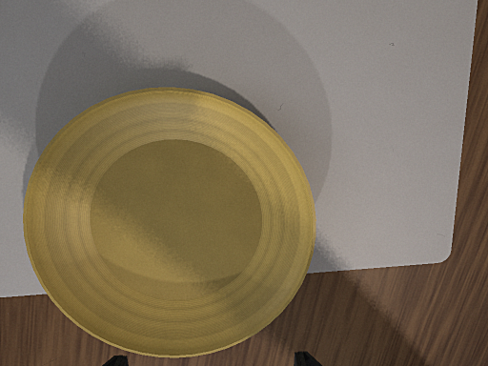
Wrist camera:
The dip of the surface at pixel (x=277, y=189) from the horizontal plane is 29 deg.
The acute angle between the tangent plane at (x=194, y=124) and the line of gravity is 62 deg.
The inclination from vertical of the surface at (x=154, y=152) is 90 deg.
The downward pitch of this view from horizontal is 75 deg.
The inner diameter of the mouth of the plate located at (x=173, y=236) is 7.8 in.
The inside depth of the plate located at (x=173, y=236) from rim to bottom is 0.9 in.
